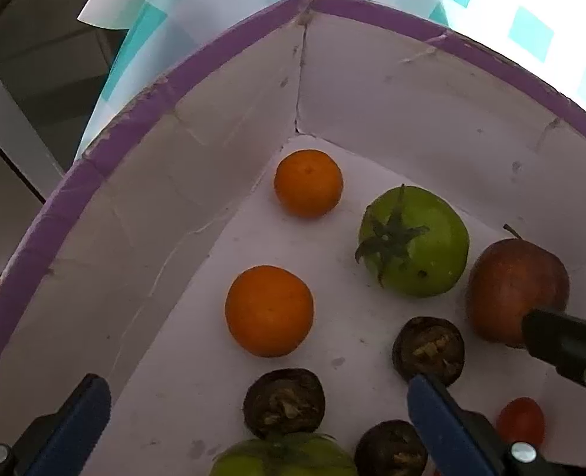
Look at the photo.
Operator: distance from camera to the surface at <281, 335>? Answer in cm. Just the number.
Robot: 16.5
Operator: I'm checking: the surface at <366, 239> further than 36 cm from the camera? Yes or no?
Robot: no
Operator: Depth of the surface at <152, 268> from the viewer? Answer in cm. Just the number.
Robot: 16.9
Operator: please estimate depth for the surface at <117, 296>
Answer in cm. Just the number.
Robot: 14.7
